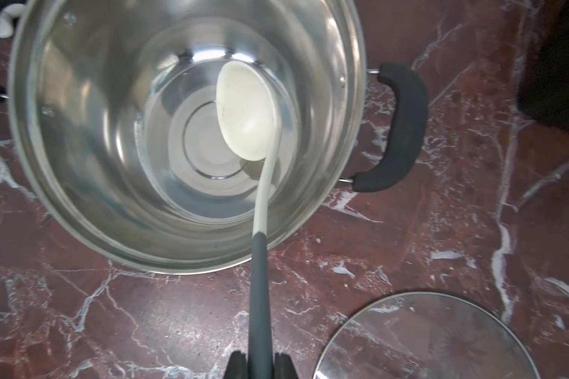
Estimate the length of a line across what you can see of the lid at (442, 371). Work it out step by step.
Real size: about 23.5 cm
Edges: (315, 371), (537, 371)
Apparent size = 537 - 315 = 222 px
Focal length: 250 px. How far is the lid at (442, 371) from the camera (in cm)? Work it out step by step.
Distance from the camera = focal length * real size / apparent size = 250 * 23.5 / 222 = 26.5 cm
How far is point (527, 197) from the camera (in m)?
0.277
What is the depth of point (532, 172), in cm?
27.7
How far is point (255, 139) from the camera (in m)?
0.225
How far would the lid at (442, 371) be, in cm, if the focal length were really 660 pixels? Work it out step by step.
Distance from the camera = focal length * real size / apparent size = 660 * 23.5 / 222 = 69.9 cm
